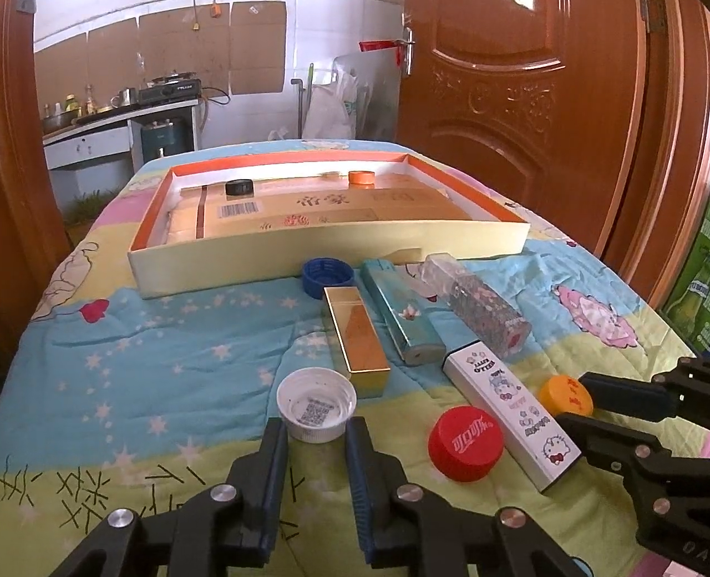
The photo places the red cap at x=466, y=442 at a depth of 0.113 m.
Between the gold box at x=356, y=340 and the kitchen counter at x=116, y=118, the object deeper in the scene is the kitchen counter.
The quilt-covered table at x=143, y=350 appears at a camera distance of 0.145 m.
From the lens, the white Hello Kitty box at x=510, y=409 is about 0.129 m away.
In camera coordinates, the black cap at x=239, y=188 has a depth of 0.329 m.
